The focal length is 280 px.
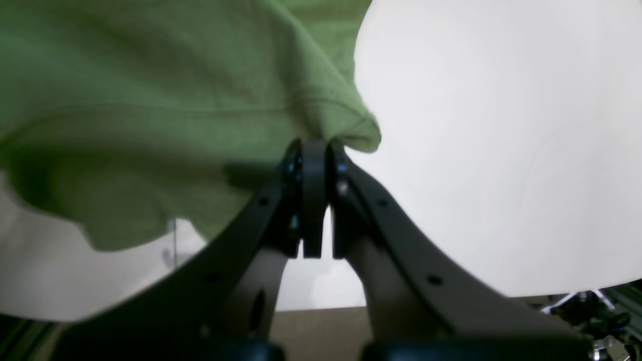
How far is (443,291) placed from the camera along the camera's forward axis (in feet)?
0.173

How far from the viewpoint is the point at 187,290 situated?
5.3 cm
